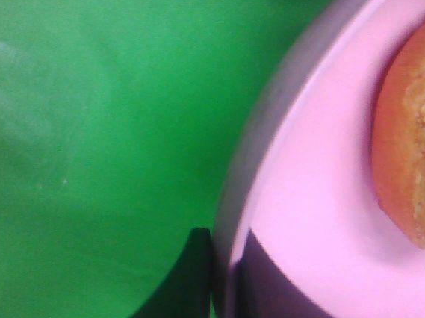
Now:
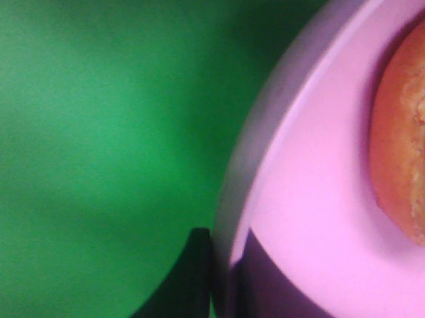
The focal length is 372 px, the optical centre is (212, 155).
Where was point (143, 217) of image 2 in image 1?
hidden
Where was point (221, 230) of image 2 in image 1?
on the gripper
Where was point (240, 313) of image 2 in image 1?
on the gripper
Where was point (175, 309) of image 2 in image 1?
on the gripper
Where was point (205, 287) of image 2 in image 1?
on the gripper
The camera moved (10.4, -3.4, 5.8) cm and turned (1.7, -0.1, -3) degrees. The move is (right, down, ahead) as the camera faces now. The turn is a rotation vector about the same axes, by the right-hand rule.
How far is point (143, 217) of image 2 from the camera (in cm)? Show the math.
Match in image 1: hidden, so can't triangulate
Depth by eye ≈ 20.2 cm
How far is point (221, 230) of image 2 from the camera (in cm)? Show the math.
Match in image 1: it moves with the camera, so can't triangulate
Depth by eye ≈ 9.8 cm
